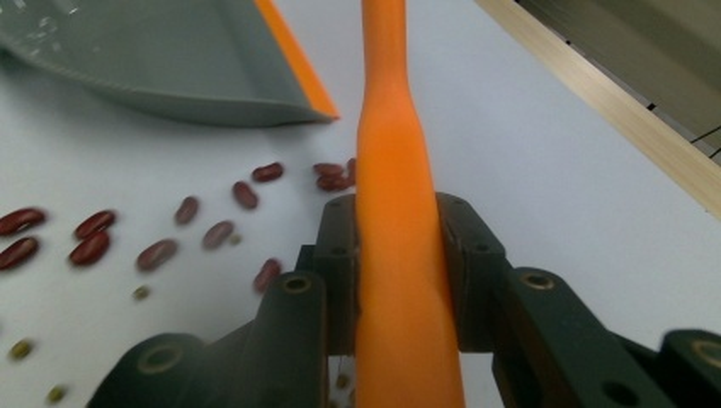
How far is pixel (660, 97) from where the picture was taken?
approx. 107.4 cm

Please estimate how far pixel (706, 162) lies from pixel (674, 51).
approx. 101.4 cm

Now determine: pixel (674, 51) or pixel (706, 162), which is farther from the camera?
pixel (674, 51)

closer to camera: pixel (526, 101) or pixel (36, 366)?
pixel (36, 366)

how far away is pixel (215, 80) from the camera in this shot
approx. 21.0 cm

